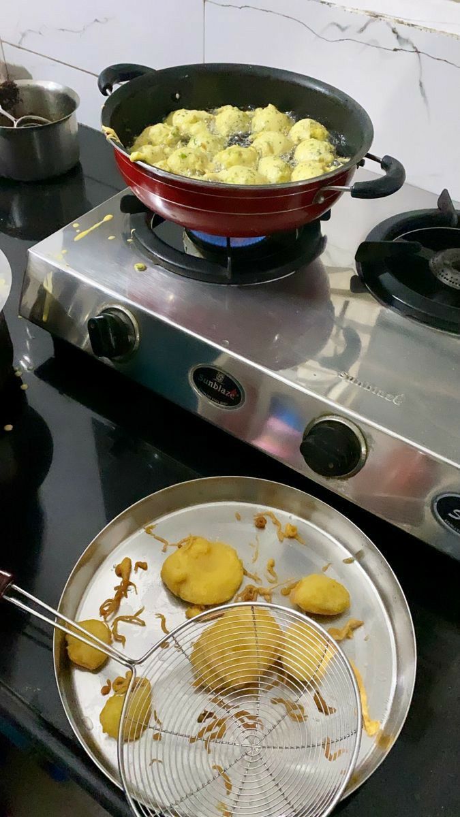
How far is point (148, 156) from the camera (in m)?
0.63
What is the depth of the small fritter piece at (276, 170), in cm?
62.5
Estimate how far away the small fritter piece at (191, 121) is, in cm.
67.4
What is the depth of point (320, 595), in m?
0.53
